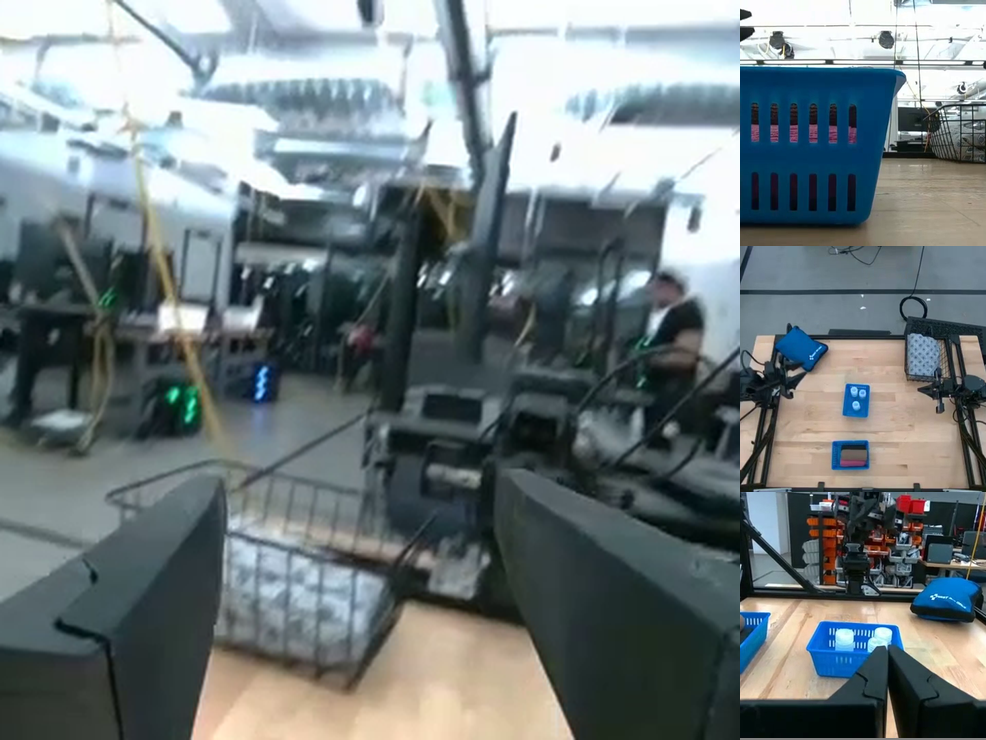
- farthest of point <339, 81> and the basket at pixel <276, 556>: Point <339, 81>
- point <101, 36> range from camera: 4.70 metres
- estimated 3D distance, point <405, 391> to the basket at pixel <276, 556>: 0.70 metres
- sensor-to-point <532, 175> distance: 5.16 metres
- Euclidean point <339, 81>–point <268, 670>: 4.95 metres
